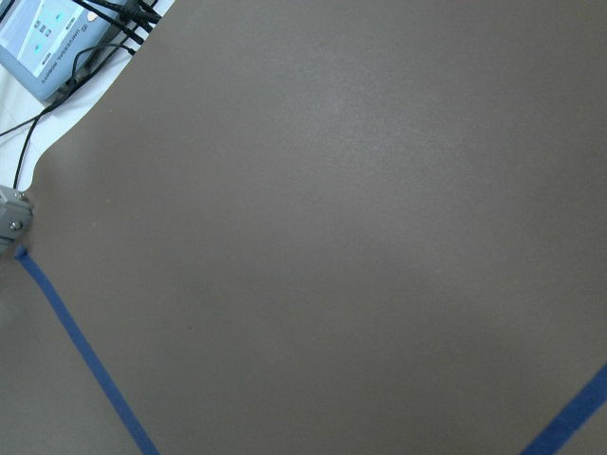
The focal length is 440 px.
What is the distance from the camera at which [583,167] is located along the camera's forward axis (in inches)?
8.89

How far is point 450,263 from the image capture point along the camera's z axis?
240 millimetres

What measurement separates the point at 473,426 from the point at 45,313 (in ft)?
1.042

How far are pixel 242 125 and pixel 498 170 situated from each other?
174mm

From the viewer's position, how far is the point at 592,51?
0.777 feet

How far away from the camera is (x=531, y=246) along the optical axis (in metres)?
0.227

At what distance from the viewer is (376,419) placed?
0.773 ft

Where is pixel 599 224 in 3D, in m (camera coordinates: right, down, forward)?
(0.147, -0.001, 0.217)

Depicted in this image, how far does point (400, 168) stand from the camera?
0.263m

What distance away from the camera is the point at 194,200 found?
31.7 cm

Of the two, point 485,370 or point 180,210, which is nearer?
point 485,370

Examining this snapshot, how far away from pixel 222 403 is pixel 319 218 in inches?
5.12

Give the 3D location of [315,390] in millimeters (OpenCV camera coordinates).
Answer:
(7, 95, 252)

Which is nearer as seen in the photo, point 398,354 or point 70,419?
point 398,354

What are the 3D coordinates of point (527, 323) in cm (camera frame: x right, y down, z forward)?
(11.2, 4.9, 21.9)

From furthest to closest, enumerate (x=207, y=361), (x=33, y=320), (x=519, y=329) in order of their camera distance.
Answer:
(x=33, y=320) > (x=207, y=361) > (x=519, y=329)

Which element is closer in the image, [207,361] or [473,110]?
[473,110]

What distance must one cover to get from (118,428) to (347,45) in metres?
0.304

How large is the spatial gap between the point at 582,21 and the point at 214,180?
0.245m

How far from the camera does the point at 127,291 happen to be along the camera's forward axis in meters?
0.321

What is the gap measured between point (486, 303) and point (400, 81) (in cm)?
14.5

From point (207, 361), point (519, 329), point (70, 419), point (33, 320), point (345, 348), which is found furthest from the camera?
point (33, 320)

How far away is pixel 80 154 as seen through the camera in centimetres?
37.3
